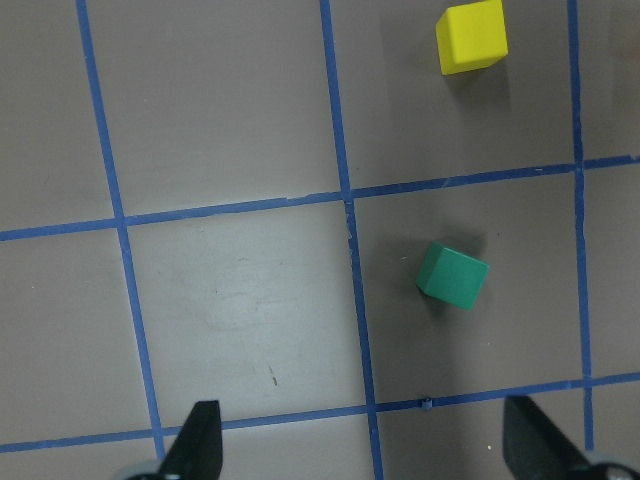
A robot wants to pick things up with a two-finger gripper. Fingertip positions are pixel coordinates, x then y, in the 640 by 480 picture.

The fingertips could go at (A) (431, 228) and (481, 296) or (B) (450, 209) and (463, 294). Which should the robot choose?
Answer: A

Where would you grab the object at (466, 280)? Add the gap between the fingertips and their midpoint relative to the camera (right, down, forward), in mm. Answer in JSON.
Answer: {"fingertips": [[437, 303], [466, 244]], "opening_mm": 68, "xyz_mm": [133, 33, 475]}

